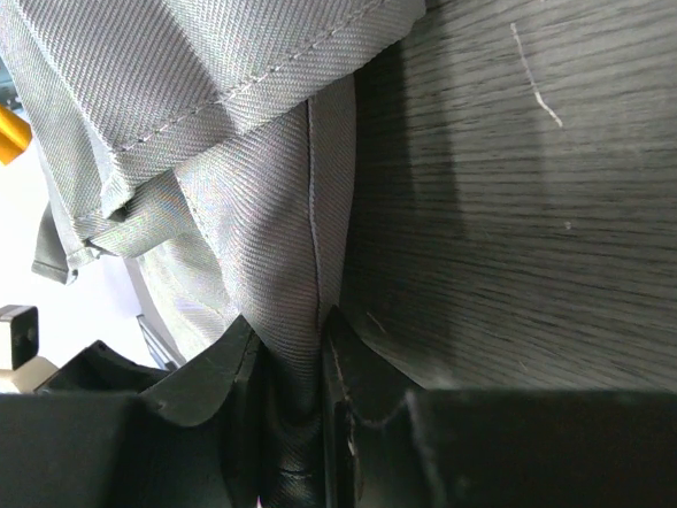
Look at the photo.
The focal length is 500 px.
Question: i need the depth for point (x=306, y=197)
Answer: 11.0 centimetres

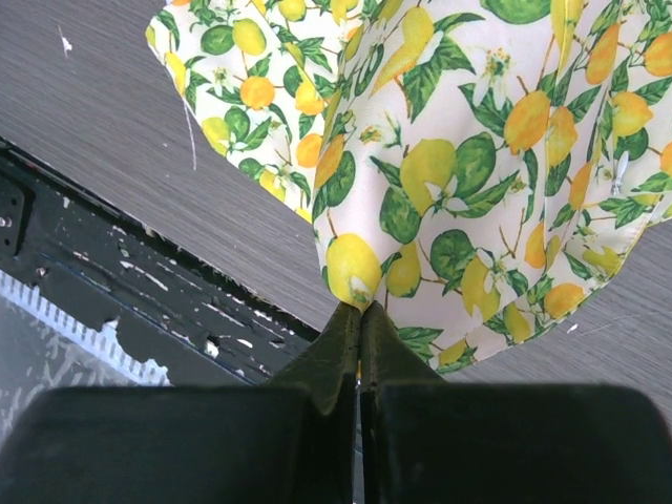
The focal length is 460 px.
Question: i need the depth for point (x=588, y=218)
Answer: 21.8 centimetres

